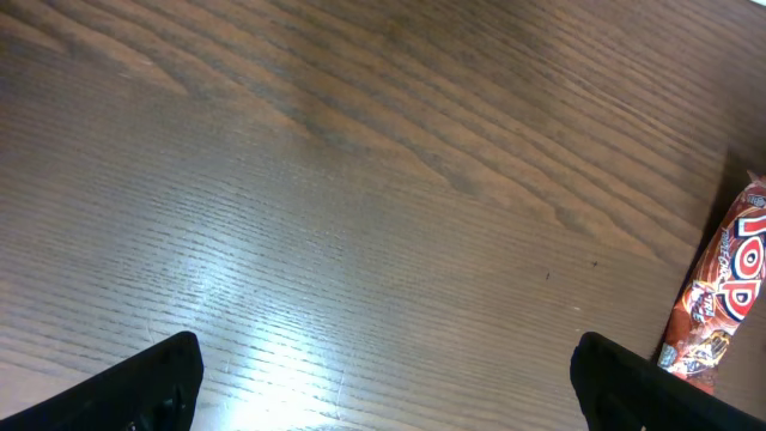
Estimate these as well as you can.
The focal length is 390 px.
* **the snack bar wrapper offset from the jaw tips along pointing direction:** 0.158 m.
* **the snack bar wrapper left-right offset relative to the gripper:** 0.245 m to the right.
